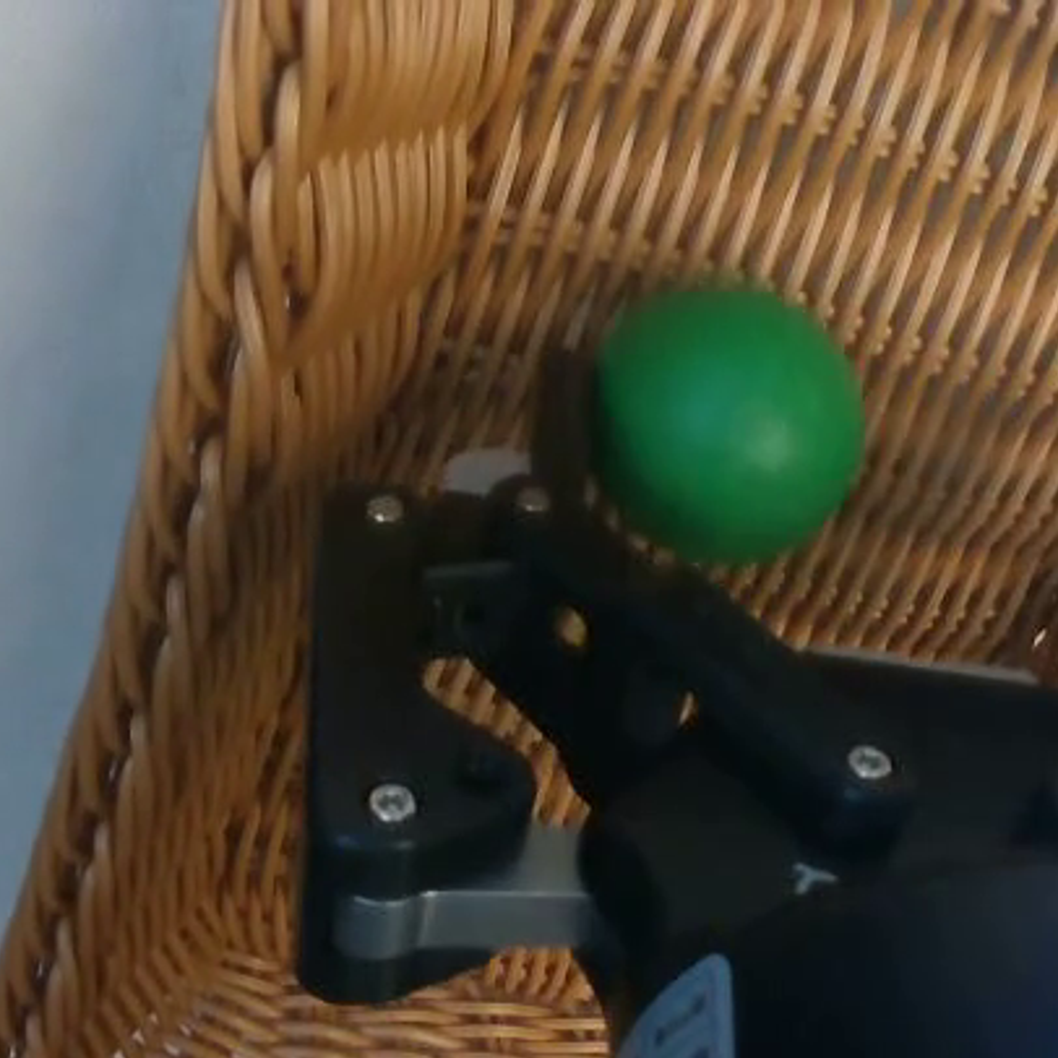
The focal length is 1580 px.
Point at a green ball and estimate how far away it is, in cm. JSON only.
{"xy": [728, 441], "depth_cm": 22.1}
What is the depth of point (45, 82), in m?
0.25
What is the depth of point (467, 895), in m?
0.15
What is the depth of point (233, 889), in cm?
33.3
